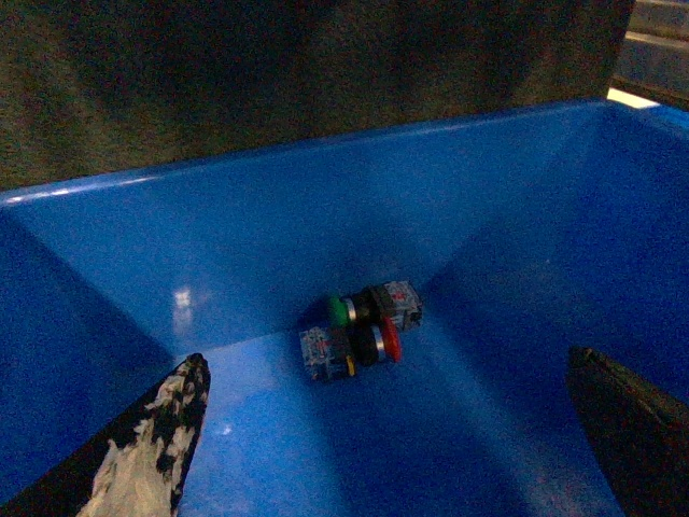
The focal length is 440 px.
Where does the green-headed button seen at (x=342, y=310) sit laterally compared with the fingertips? I need it in mm. left: 17
How far do the fingertips need to slide left or right to match up with the deep bright-blue plastic bin seen at (x=216, y=248)? I need it in mm. left: 104
How far must I push the gripper forward so the fingertips line up with the red mushroom-capped button seen at (x=379, y=343)? I need it in mm. Just the number. 179
